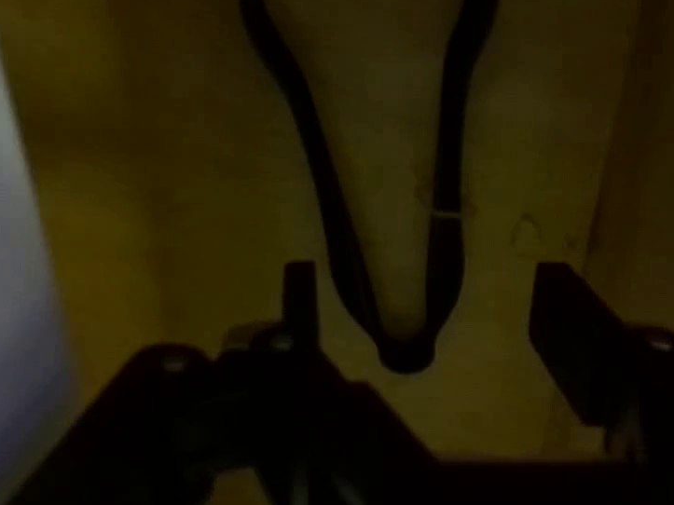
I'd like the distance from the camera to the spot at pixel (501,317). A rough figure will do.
27 centimetres
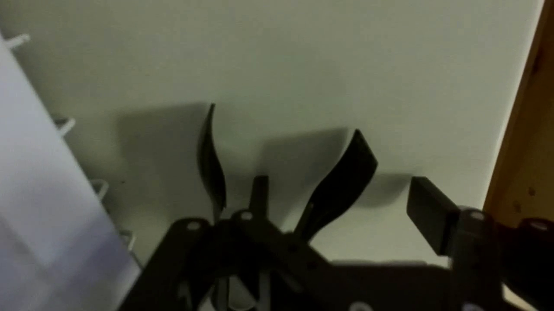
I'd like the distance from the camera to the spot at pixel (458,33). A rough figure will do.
12 centimetres
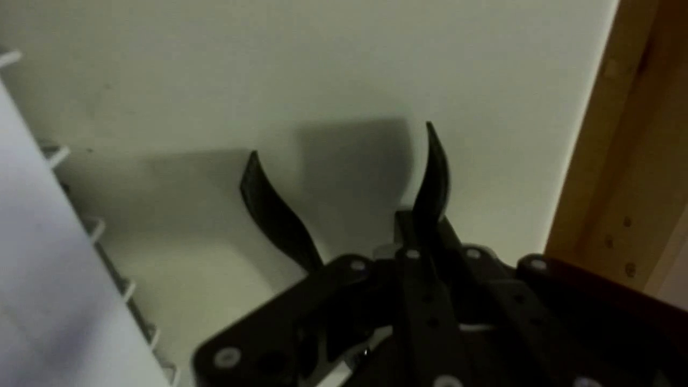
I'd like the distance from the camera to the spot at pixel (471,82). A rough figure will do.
14 centimetres
